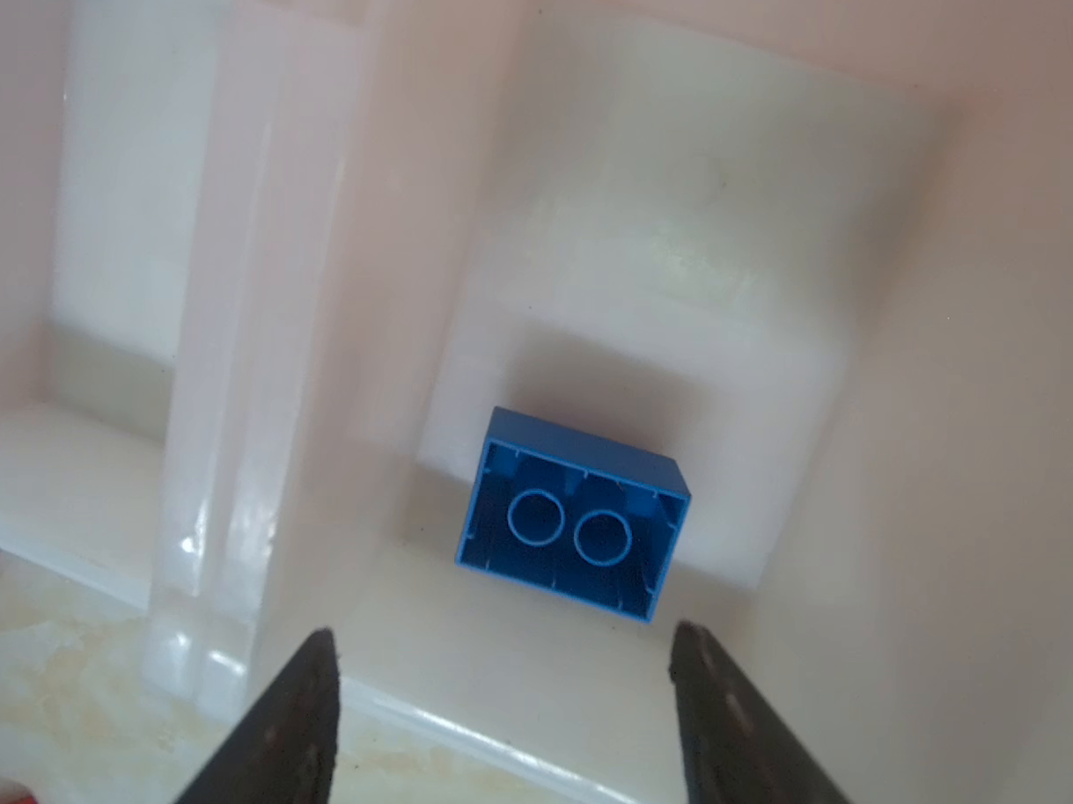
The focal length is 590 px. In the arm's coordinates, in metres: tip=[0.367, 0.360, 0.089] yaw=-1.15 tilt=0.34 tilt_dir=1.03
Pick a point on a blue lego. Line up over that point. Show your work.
Blue lego: at (576, 511)
Spot straight below the gripper: (536, 511)
Offset right in the picture ≈ 0.009 m
Offset up in the picture ≈ 0.000 m
Picture right, in the arm's axes = (cos(yaw), sin(yaw)) = (cos(-1.15), sin(-1.15)) = (0.408, -0.913)
Picture up, in the arm's axes = (-sin(yaw), cos(yaw)) = (0.913, 0.408)
Move = offset right · picture right + offset up · picture up = 0.009 · (0.408, -0.913) + 0.000 · (0.913, 0.408) = (0.004, -0.008) m
Goal = tip + move = (0.367, 0.360) + (0.004, -0.008) = (0.371, 0.352) m
Length of the move = √(0.004² + (-0.008)²) = 0.009 m
Lined up already (within 0.02 m)? 0.009 < 0.02, so yes
